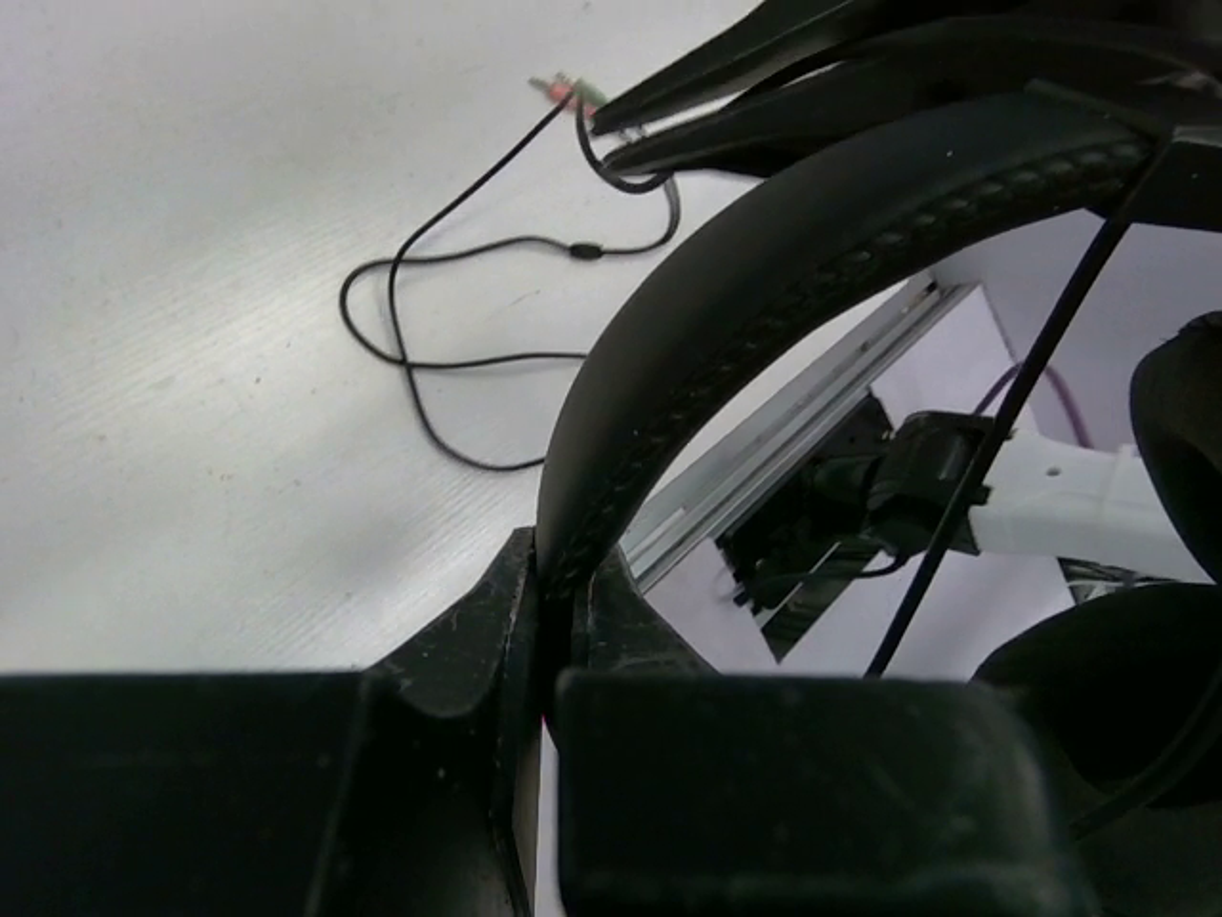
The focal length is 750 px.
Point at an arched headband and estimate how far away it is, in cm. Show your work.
Position in the image: (764, 268)
Edges: (541, 484), (1058, 103)
Apparent size = √((1058 - 541)² + (484 - 103)²) = 642 px
Real size ≈ 7.8 cm
Distance from the camera = focal length · real size / apparent size = 750 · 7.8 / 642 = 9.1 cm
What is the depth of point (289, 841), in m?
0.033
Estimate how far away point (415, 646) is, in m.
0.089
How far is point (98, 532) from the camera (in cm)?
34.6
